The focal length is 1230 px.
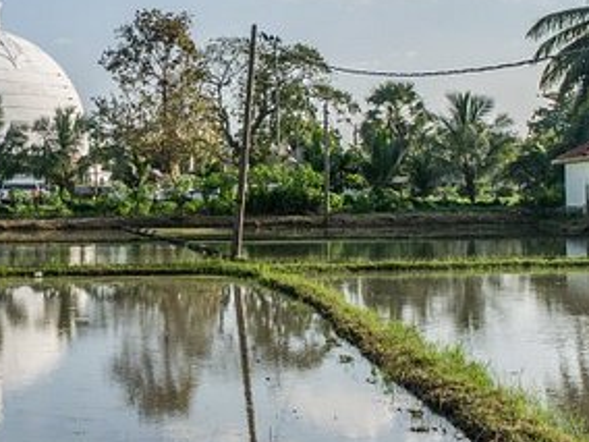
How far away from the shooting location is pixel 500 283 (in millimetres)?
20529

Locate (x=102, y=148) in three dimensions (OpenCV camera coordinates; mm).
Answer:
(-7533, -2848, 47800)

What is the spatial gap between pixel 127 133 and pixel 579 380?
38.1 metres

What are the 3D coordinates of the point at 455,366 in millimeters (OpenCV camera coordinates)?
(1388, 1262, 10974)

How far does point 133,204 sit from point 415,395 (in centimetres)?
3118

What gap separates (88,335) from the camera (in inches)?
560

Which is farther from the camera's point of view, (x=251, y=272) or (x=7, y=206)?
(x=7, y=206)

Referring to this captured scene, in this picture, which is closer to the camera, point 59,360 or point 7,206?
point 59,360

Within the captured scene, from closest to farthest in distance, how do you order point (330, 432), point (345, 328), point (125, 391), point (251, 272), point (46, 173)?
point (330, 432), point (125, 391), point (345, 328), point (251, 272), point (46, 173)

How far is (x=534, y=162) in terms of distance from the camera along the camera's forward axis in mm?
55845

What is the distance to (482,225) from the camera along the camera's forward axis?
38.6 metres

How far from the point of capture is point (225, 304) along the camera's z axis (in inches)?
699

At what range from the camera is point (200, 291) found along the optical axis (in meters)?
19.5

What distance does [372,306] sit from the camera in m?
17.1

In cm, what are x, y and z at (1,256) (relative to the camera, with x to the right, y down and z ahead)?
(-685, 84, 2826)

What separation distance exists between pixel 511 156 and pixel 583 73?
64.9 feet

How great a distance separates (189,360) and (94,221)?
27529mm

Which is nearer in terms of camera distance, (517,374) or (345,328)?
(517,374)

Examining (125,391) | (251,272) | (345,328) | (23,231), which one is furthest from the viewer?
(23,231)

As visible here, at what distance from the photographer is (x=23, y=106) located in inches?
2452

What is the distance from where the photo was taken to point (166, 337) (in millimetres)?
14093

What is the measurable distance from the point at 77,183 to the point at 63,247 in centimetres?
2177

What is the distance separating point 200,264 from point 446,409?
45.5ft
